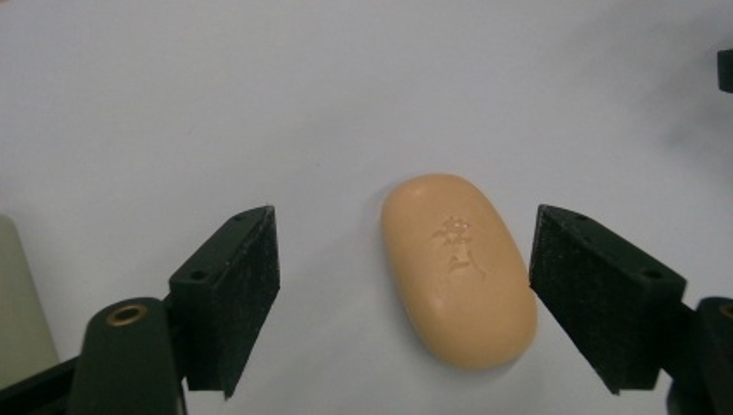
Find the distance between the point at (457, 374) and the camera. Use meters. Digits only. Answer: 0.161
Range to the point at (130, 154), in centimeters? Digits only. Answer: 21.3
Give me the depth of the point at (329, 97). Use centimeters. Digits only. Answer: 23.8
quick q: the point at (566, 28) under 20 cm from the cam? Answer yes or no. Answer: no
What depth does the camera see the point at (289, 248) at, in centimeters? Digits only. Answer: 18.8
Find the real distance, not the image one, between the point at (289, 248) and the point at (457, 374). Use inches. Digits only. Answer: 3.8
